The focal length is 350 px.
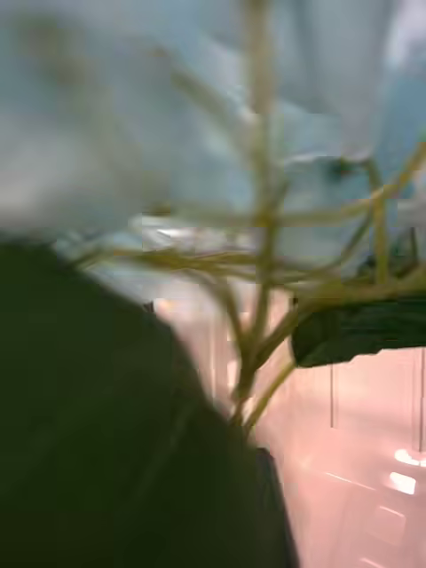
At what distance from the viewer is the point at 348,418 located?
22.6 cm

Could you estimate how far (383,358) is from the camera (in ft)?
0.690

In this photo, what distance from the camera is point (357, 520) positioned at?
20.8cm

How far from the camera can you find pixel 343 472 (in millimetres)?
231

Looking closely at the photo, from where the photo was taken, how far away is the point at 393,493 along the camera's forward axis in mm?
212

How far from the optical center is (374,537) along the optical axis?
200 mm

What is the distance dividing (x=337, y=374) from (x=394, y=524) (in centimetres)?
8.7

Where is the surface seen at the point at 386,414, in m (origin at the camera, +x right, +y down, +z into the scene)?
(0.108, 0.080, 0.212)

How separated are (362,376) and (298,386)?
0.046 metres

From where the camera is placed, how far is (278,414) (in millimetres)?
255

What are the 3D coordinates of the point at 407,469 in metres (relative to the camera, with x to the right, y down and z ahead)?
(0.118, 0.111, 0.207)

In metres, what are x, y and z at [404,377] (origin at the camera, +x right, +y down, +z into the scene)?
(0.114, 0.055, 0.204)

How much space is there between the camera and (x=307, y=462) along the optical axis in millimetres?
246

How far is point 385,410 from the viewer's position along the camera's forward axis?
0.695 ft
